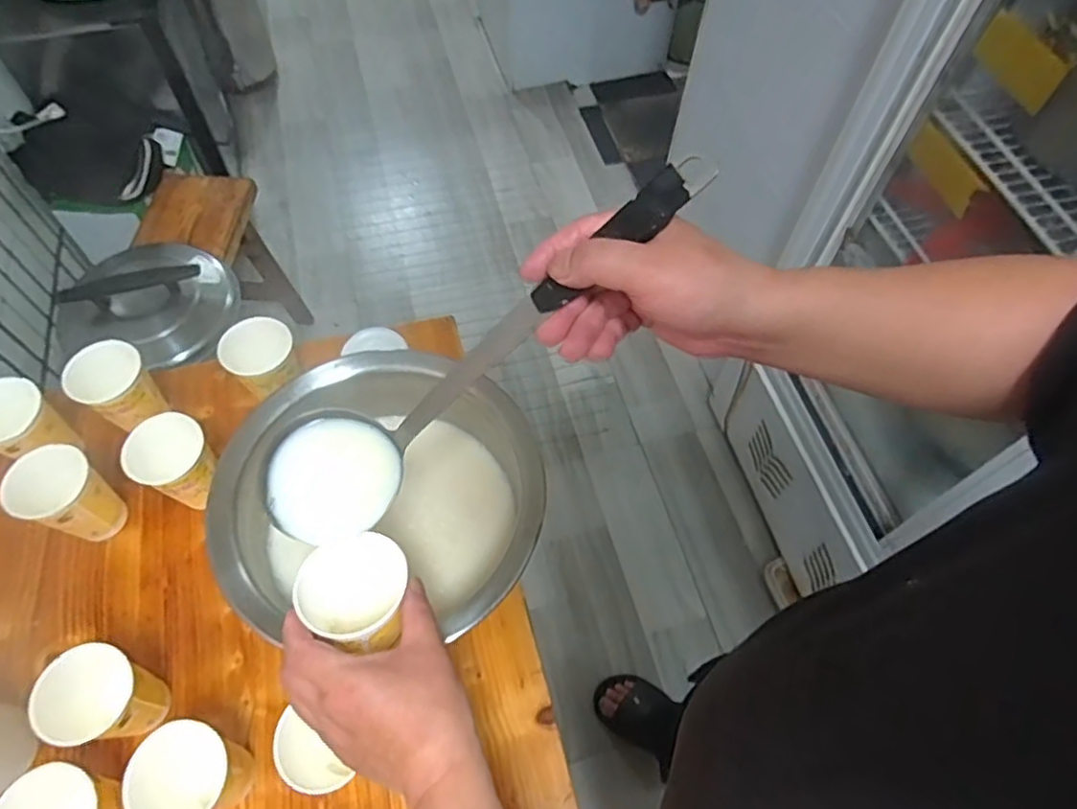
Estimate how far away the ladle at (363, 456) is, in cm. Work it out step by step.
Edge pixels: (267, 494), (717, 174)
Actual size ≈ 33.9 cm
Size in pixels = sqrt((717 - 267)^2 + (494 - 174)^2) = 552 px
Focal length ≈ 660 px
Depth = focal length * actual size / size in pixels = 660 * 33.9 / 552 = 40.5 cm
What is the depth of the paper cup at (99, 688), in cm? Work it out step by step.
Edge pixels: (29, 695), (171, 695)
Actual size ≈ 12.7 cm
Size in pixels = 171 - 29 = 142 px
Depth = focal length * actual size / size in pixels = 660 * 12.7 / 142 = 59.0 cm
